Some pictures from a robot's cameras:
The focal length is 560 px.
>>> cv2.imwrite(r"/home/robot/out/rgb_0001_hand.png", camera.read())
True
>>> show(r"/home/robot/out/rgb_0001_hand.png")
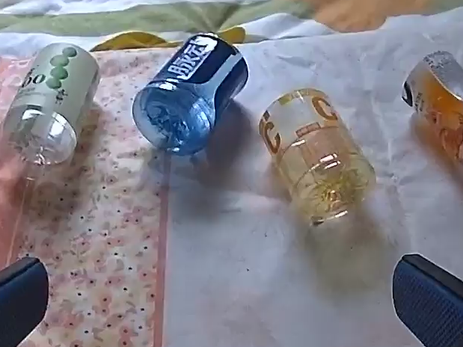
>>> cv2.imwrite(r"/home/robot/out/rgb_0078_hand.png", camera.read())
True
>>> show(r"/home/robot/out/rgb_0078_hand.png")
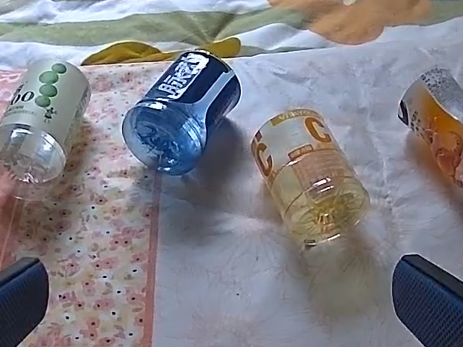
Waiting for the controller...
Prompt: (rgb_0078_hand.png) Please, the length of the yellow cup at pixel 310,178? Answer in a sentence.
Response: In the real world, the longest dimension of the yellow cup at pixel 310,178 is about 9.5 centimetres.

